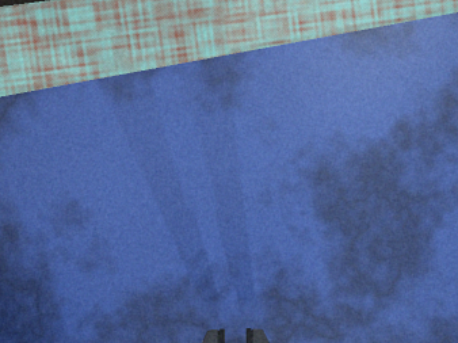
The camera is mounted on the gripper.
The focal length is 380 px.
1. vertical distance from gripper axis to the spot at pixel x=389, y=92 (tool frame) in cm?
8.9 centimeters up relative to the gripper axis.
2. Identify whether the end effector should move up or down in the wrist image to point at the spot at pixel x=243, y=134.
Go up.
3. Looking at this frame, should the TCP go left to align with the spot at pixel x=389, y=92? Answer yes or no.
No
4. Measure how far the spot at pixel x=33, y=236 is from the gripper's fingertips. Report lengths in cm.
8.7 centimeters away.
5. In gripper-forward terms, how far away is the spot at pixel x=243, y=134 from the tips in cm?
I'd say 2.0 centimeters.
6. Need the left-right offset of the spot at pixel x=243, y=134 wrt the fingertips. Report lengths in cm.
It's 0.3 centimeters right.
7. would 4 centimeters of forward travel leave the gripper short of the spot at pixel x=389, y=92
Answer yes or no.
No
